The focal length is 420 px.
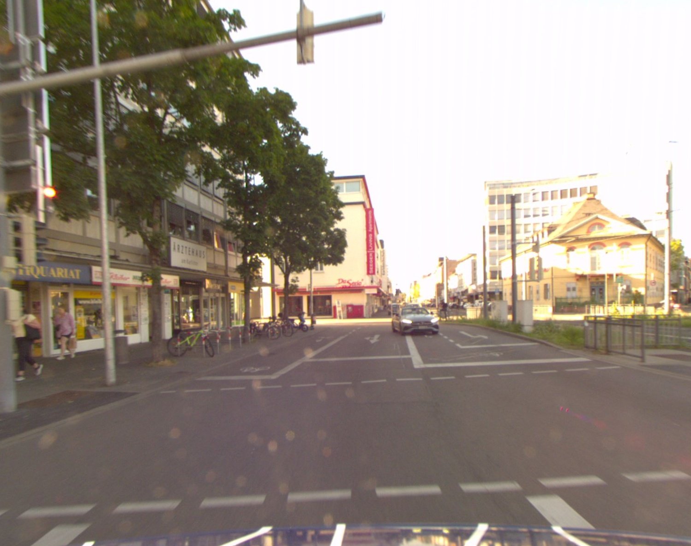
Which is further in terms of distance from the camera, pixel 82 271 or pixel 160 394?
pixel 82 271

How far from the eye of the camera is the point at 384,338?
59.4ft

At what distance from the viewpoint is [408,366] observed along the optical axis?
1014cm

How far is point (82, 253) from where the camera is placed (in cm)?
1490

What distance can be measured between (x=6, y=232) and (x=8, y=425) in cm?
310

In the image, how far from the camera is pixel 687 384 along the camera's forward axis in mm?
6892

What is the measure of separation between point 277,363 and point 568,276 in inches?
1940

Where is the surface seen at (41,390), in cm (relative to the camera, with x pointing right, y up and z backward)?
(-646, -251, -866)

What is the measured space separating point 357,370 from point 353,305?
37022 mm

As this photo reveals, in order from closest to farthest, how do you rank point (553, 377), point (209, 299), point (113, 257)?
1. point (553, 377)
2. point (113, 257)
3. point (209, 299)

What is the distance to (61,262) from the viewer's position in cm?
1172

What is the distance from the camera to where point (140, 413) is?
689cm

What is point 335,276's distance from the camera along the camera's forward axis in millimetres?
47664

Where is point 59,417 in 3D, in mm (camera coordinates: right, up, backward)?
(-4705, -2374, -6660)

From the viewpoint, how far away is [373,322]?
2952 centimetres

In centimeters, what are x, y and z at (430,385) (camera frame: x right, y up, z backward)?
(162, -215, -779)

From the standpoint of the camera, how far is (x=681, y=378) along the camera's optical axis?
743 centimetres

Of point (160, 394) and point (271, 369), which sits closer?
point (160, 394)

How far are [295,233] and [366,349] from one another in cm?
935

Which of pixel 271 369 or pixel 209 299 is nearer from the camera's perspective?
pixel 271 369

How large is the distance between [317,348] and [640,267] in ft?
157

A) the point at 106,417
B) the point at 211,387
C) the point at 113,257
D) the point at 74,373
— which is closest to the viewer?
the point at 106,417

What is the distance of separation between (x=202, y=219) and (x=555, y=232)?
44.2 meters
